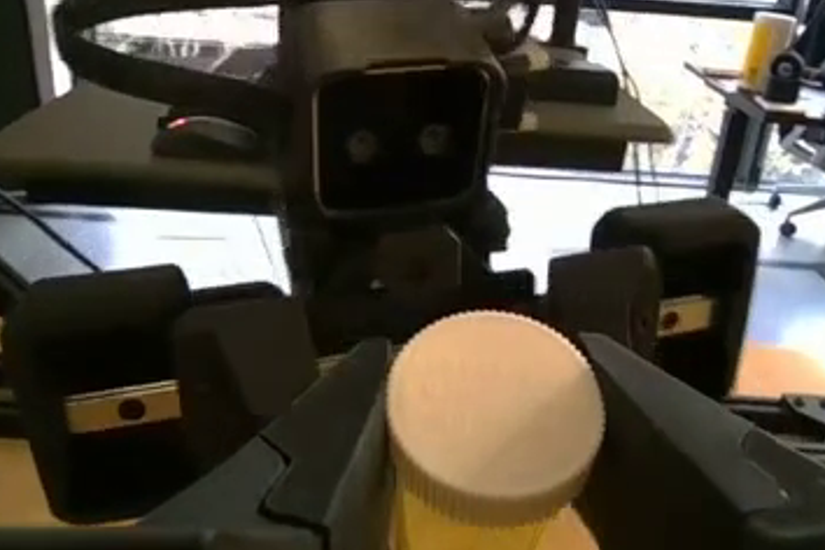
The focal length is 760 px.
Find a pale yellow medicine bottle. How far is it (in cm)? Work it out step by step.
Location: (492, 390)
Edges: (399, 480), (583, 480)
Size in the image = 583 - 399 = 184 px
Physical size ~ 2.0 cm
Depth = focal length * physical size / size in the image = 760 * 2.0 / 184 = 8.3 cm
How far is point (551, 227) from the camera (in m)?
3.282
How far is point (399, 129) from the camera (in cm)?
18.5
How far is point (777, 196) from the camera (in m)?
3.524
